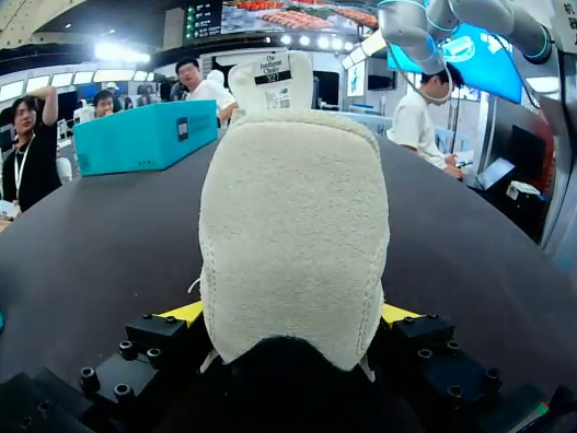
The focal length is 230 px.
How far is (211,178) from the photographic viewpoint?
6.7 centimetres

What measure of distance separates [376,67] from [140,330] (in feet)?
19.278

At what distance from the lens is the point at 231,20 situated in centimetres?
419.2

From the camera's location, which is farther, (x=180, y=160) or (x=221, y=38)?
(x=221, y=38)

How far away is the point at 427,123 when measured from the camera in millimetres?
986

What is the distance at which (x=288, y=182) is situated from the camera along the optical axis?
0.203ft

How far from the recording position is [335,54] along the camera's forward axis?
4.806 meters

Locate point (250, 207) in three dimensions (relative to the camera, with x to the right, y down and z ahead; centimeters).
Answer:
(-1.1, -0.3, 6.3)

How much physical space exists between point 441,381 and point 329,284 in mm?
46

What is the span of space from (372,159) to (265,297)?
0.169 feet

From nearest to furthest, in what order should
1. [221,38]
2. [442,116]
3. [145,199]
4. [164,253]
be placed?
[164,253] < [145,199] < [442,116] < [221,38]

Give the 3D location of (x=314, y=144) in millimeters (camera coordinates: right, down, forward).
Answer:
(7, -20, 61)

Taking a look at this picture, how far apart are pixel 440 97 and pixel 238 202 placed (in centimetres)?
134.0

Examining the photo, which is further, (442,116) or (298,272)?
(442,116)

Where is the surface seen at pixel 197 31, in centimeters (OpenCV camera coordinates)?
(-240.8, -484.4, 425.8)

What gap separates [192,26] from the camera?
416.6cm

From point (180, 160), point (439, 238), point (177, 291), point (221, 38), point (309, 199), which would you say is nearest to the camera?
point (309, 199)

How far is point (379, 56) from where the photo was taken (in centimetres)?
412.7

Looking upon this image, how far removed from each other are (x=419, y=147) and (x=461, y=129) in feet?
6.737

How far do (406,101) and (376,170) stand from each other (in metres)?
1.232

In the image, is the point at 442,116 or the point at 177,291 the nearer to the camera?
the point at 177,291

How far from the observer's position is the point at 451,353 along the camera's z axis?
54mm

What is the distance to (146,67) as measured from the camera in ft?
14.520
